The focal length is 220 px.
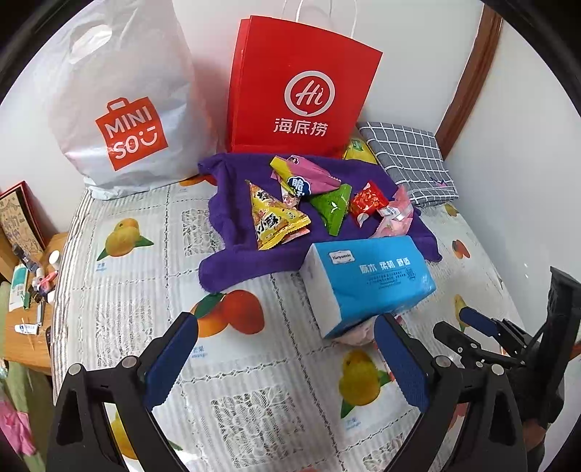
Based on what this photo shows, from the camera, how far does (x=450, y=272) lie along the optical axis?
33.7 centimetres

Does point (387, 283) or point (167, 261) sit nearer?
point (387, 283)

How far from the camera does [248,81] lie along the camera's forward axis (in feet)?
0.799

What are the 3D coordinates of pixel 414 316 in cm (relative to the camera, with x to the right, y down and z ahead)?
(17.9, 9.0, 26.7)

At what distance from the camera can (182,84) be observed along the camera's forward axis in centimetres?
19.2

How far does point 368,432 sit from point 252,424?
0.121m

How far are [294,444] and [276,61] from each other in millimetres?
451

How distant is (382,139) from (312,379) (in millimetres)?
510

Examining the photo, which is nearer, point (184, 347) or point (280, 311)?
point (184, 347)

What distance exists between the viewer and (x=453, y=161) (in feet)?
1.882

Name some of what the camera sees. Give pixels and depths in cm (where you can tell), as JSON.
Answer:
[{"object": "red paper bag", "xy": [297, 91], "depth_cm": 27.5}, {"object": "white plastic shopping bag", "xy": [119, 109]}, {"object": "folded grey checked cloth", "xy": [410, 159], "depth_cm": 47.4}, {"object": "wooden side table", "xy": [24, 350]}, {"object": "purple cloth", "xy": [236, 261], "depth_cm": 22.4}, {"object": "tissue pack", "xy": [366, 280], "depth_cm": 21.1}]

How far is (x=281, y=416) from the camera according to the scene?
169mm

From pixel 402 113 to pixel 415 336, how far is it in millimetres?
584

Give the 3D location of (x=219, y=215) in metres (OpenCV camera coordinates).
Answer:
(-0.080, -0.043, 0.253)

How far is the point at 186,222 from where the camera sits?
0.278m

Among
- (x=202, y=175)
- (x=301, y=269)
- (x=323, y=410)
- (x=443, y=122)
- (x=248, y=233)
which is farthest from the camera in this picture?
(x=443, y=122)

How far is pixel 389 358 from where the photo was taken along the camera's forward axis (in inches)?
3.38

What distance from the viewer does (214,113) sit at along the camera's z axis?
14.25 inches
